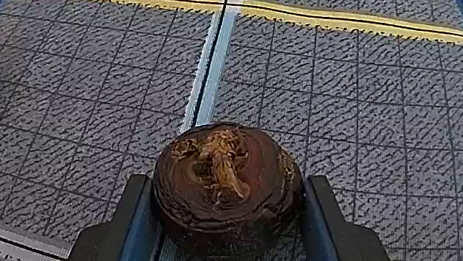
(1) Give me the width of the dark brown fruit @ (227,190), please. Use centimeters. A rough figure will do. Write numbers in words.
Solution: four centimetres
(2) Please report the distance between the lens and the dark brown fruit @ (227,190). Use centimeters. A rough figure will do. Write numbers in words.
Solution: ten centimetres
